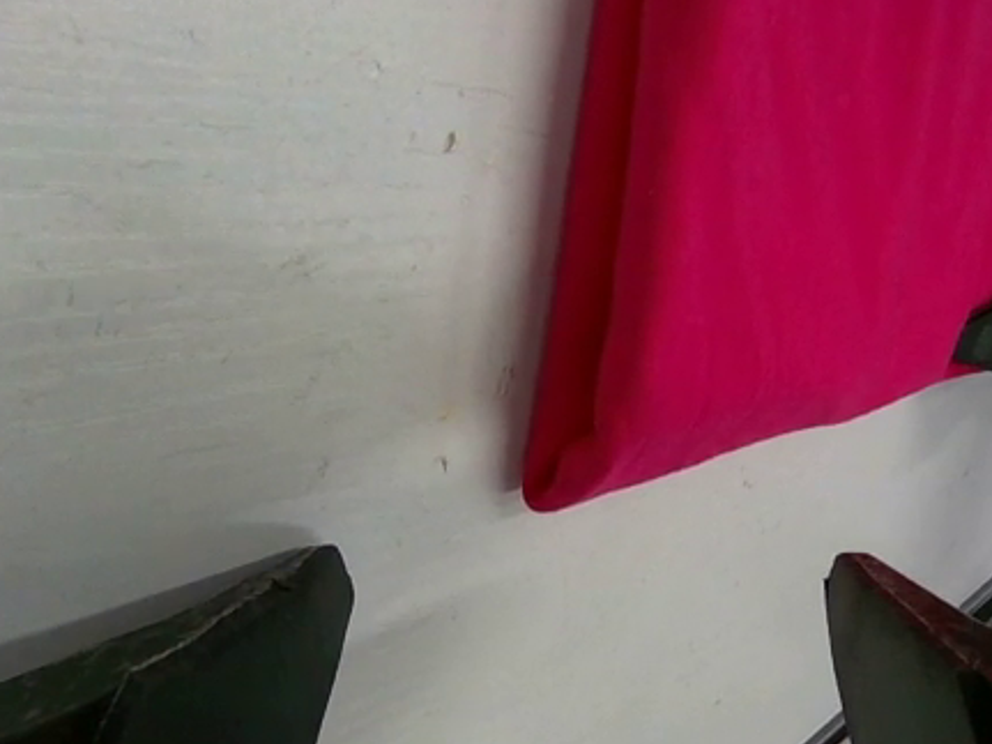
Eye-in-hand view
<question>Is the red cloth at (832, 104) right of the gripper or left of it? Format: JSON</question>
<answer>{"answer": "right"}</answer>
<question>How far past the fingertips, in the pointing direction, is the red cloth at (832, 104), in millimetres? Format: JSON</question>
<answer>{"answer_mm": 92}</answer>
